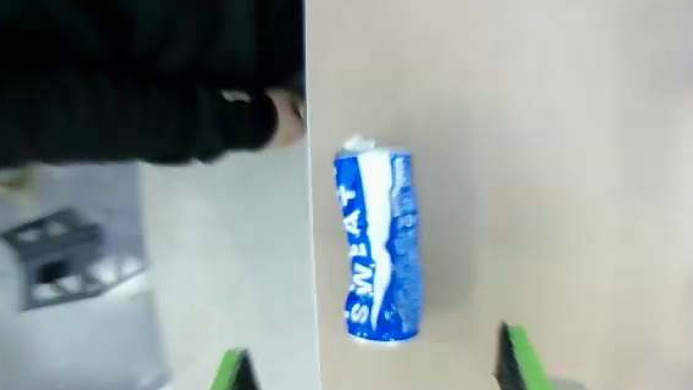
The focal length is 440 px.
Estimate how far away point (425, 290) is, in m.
0.316
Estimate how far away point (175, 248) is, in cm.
150.8
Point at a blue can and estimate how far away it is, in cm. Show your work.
Location: (378, 198)
Edges: (348, 243), (417, 238)
Size in pixels = sqrt((417 - 348)**2 + (243 - 238)**2) = 69 px
Physical size ~ 4.4 cm
Depth = focal length * physical size / size in pixels = 440 * 4.4 / 69 = 28.1 cm
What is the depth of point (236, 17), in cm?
36.8
